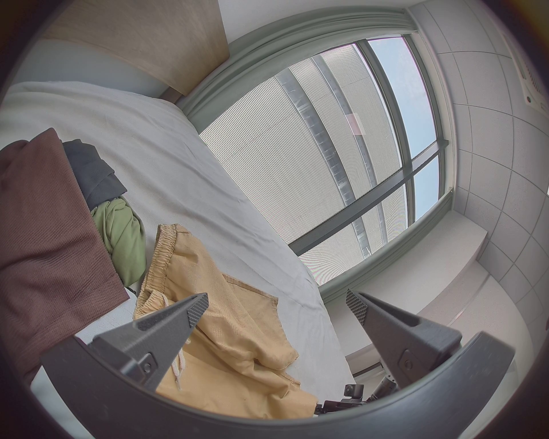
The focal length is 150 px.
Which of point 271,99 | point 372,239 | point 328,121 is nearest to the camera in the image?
point 271,99

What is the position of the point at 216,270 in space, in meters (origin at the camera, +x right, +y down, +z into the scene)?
(-0.110, 0.097, 0.261)

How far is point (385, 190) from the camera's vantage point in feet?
4.323

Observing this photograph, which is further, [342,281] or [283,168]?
[342,281]

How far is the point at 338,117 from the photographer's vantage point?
1030 mm

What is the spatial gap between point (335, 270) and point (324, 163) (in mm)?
1308

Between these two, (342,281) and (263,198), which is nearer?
(263,198)

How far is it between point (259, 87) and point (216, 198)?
91.6 centimetres

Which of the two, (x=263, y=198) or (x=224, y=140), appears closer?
(x=224, y=140)

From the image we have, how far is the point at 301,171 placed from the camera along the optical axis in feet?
3.985

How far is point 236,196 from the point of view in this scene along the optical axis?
0.835 metres

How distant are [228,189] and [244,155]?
43.5cm

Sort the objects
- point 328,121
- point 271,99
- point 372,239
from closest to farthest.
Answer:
1. point 271,99
2. point 328,121
3. point 372,239

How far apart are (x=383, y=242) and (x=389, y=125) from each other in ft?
4.749

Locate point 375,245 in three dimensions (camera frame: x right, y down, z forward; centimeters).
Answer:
(132.2, 34.4, 171.0)

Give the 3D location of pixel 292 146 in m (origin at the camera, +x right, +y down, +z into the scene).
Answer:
(0.145, -0.582, 1.099)

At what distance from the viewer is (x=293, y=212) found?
1391 mm

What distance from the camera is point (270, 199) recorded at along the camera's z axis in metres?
1.282

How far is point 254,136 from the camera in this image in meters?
1.016

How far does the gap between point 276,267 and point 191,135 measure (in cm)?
85.7

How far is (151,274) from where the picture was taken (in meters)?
0.172

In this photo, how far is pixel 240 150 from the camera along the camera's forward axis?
41.25 inches

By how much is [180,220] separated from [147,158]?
203 mm
